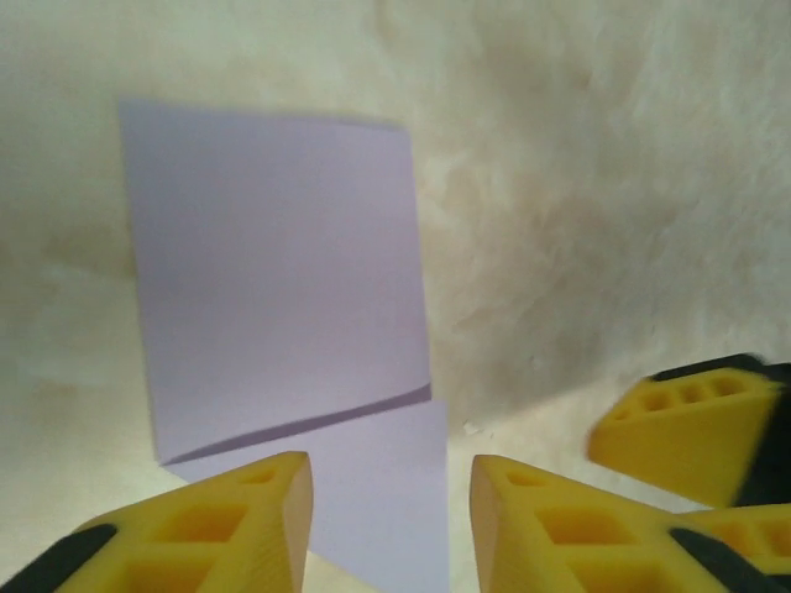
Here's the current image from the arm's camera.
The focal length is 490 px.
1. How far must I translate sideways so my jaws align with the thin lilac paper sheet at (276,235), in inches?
Left: 1.4 inches
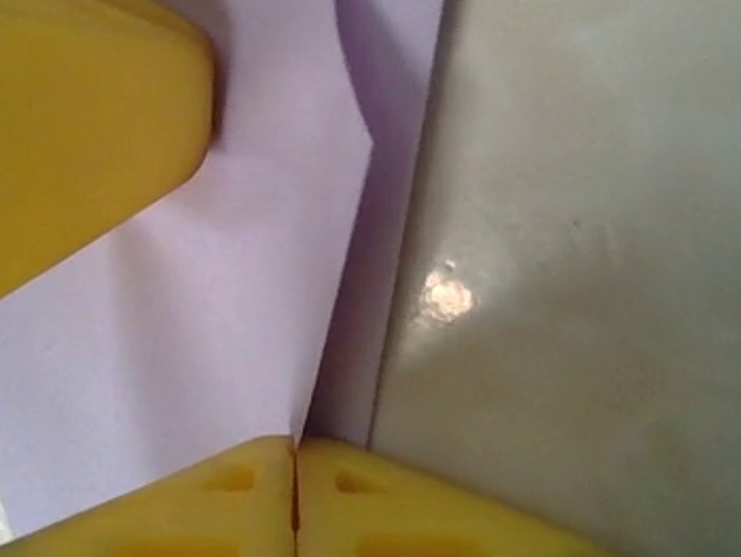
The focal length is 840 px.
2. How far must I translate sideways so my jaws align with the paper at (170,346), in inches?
Left: 0.7 inches
